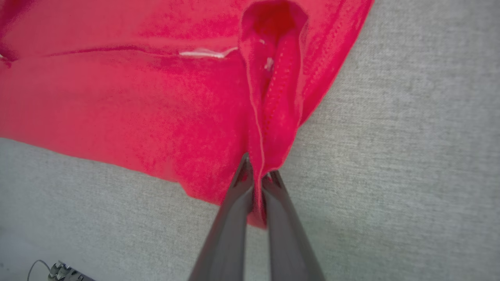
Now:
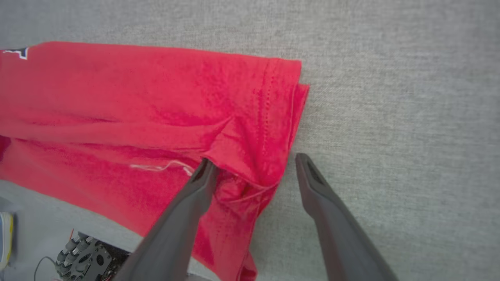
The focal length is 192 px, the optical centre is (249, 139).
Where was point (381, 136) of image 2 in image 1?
[350, 238]
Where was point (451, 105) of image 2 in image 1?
[418, 218]
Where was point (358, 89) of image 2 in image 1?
[331, 192]
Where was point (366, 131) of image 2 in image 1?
[337, 232]
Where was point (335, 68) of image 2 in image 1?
[310, 169]
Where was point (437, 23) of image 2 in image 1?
[413, 137]
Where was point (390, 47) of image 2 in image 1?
[364, 156]
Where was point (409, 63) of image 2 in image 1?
[381, 174]
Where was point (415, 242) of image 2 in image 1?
out of view
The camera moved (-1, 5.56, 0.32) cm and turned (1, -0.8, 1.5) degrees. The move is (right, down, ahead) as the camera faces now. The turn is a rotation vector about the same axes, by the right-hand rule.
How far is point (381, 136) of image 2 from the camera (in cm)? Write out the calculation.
In image 1: (350, 238)
Lens distortion: small
Without the rotation = (350, 238) rotated by (-1, 0.8, -1.5) degrees = (357, 240)
Shift in y = 240 - 136 = 104 px
Pixels from centre = 240 - 139 = 101 px
Depth = (focal length * move down - pixels from centre * move ahead) / shift = (192 * 5.56 - 101 * 0.32) / 104 = (1067.52 - 32.32) / 104 = 1035.2 / 104 = 10.0 cm
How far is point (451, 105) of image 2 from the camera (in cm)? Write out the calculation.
In image 1: (418, 218)
Lens distortion: too large to triangulate
Depth ~ 8.8 cm
